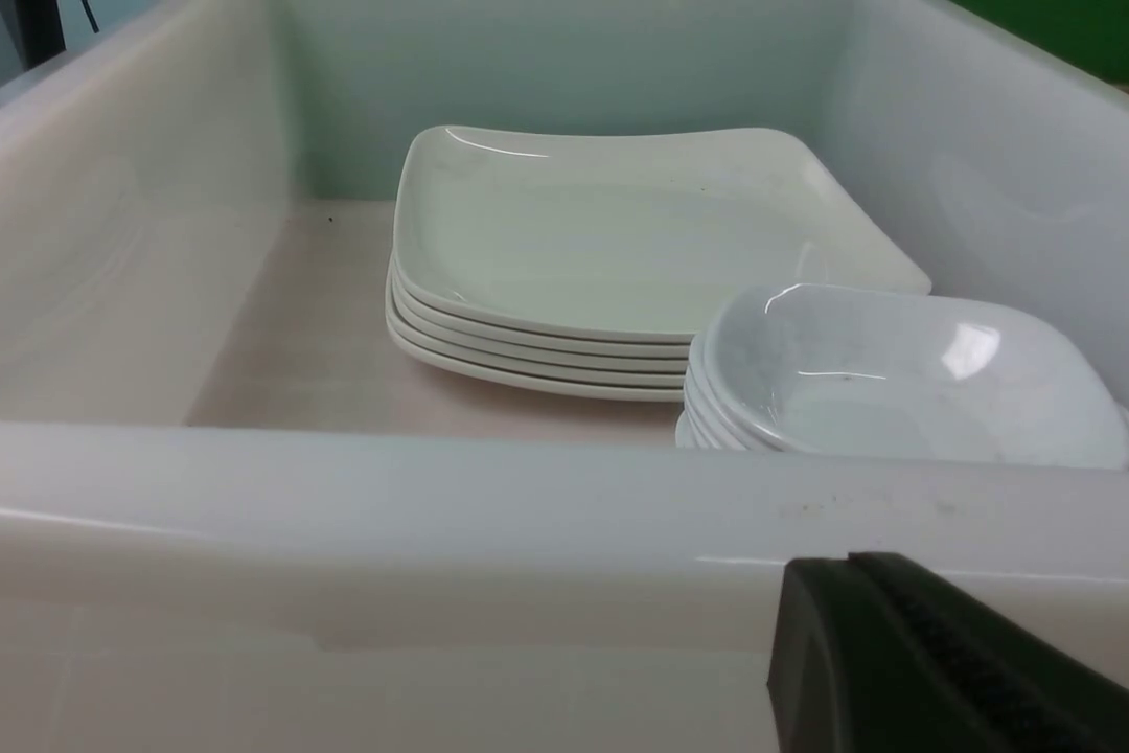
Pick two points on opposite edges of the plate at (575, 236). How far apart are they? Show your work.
True size ≈ 23.6 cm
Opposite edges: (393, 234), (888, 237)
Size in pixels = √((888 - 393)² + (237 - 234)²) = 495 px
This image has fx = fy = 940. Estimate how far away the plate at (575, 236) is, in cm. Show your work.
Distance from the camera = focal length × true size / size in pixels = 940 × 23.6 / 495 = 44.8 cm
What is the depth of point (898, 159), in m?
0.486
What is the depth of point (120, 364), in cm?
34.2
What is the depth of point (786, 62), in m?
0.546
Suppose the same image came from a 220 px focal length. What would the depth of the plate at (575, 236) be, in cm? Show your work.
Distance from the camera = focal length × true size / size in pixels = 220 × 23.6 / 495 = 10.5 cm
